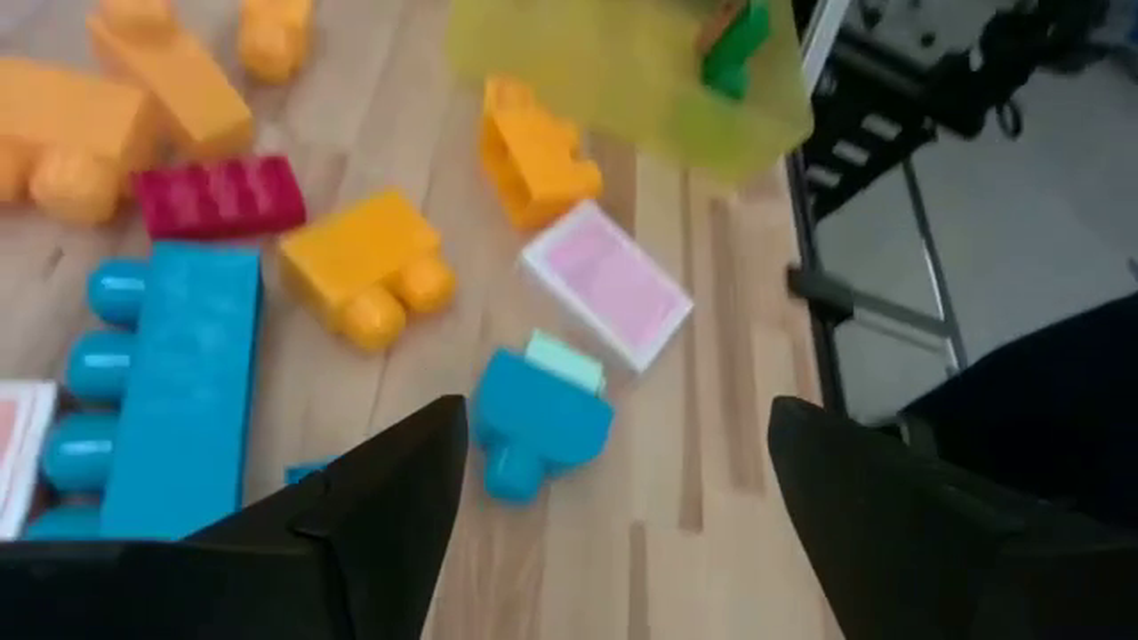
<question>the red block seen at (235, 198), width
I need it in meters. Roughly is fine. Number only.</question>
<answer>0.03</answer>
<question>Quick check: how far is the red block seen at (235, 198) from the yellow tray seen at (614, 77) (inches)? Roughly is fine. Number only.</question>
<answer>9</answer>
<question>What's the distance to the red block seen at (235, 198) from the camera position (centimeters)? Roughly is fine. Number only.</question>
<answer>26</answer>
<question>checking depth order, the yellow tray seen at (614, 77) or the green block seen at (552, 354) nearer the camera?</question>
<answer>green block</answer>
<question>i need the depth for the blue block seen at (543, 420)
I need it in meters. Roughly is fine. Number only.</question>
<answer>0.26</answer>
